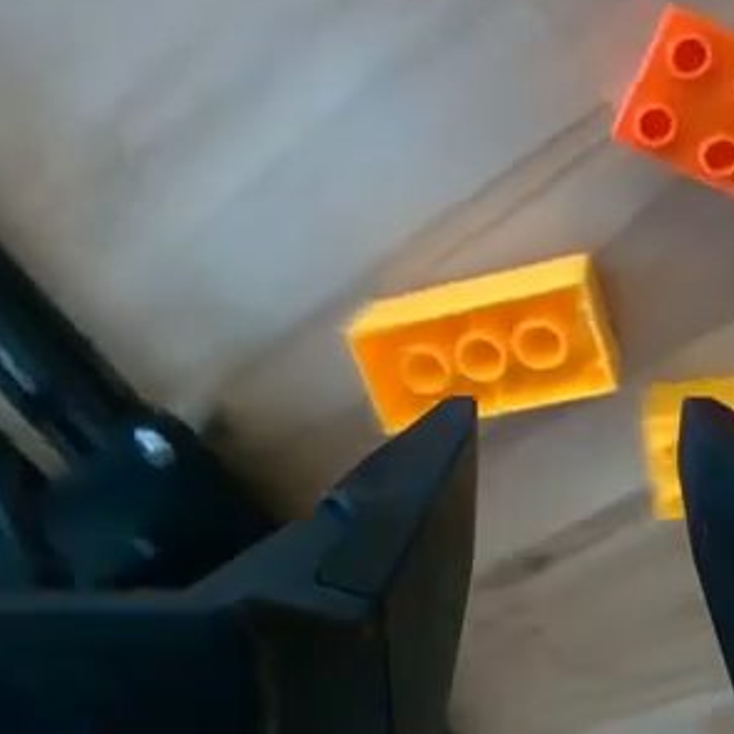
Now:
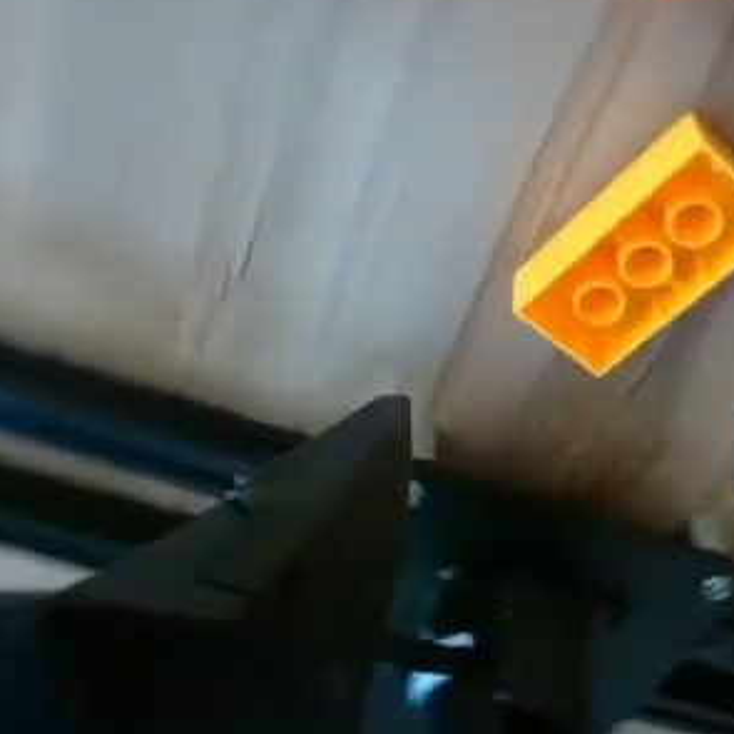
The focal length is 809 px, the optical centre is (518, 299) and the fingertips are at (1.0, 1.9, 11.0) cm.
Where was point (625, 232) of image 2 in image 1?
[476, 320]
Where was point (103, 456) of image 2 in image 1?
out of view
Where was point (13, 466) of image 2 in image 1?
out of view
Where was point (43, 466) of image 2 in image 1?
out of view
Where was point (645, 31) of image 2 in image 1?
[587, 162]
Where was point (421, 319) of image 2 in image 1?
[264, 297]
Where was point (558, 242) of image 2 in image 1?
[419, 298]
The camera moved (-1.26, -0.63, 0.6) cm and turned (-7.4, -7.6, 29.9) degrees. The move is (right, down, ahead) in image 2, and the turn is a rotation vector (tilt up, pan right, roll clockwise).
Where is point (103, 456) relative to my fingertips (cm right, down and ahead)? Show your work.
Same point in image 1: out of view, so can't triangulate
Depth by eye ≈ 24.7 cm
Right of the camera = (x - centre x) * depth / focal length = (103 - 518) * 24.7 / 809 = -12.7 cm
Down from the camera = (y - centre y) * depth / focal length = (456 - 299) * 24.7 / 809 = 4.8 cm
From the fingertips = (right, down, depth) - fingertips = (-12.7, 4.8, 24.7) - (1.0, 1.9, 11.0) = (-13.7, 2.9, 13.7) cm
Between the fingers? no
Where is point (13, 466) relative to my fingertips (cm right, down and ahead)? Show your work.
Same point in image 1: out of view, so can't triangulate
Depth by eye ≈ 25.2 cm
Right of the camera ≈ -15.9 cm
Down from the camera ≈ 5.3 cm
From the fingertips = (right, down, depth) - fingertips = (-15.9, 5.3, 25.2) - (1.0, 1.9, 11.0) = (-16.9, 3.4, 14.2) cm
Between the fingers? no
